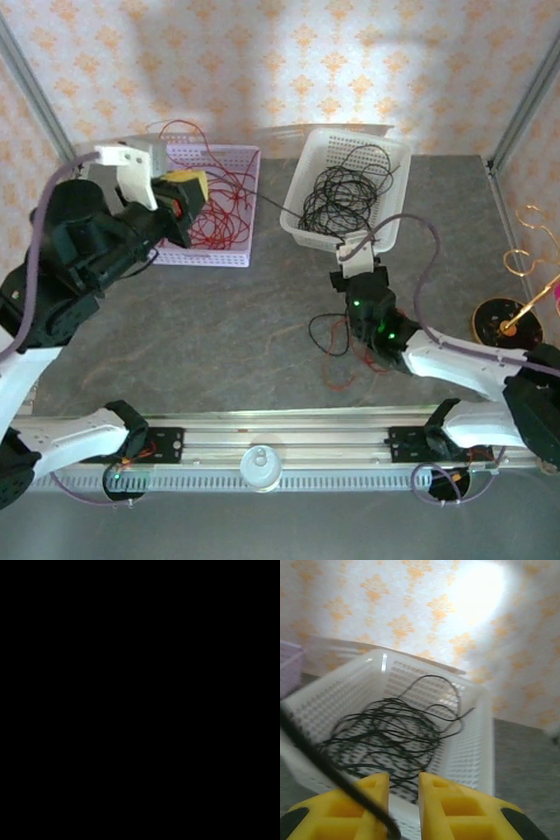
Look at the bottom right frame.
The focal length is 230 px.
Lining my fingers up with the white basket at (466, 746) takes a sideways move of 99mm right.
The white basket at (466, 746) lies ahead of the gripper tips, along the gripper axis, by 225mm.
